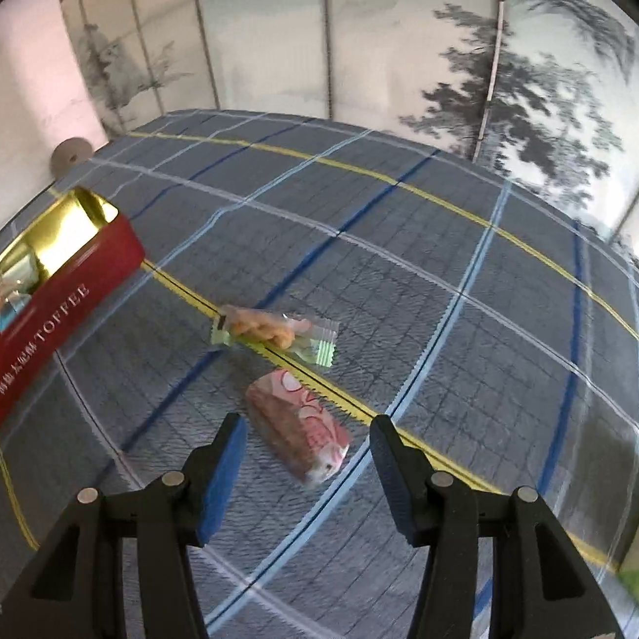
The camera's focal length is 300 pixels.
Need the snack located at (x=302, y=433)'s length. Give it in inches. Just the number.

2.0

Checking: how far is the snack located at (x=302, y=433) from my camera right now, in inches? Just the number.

4.7

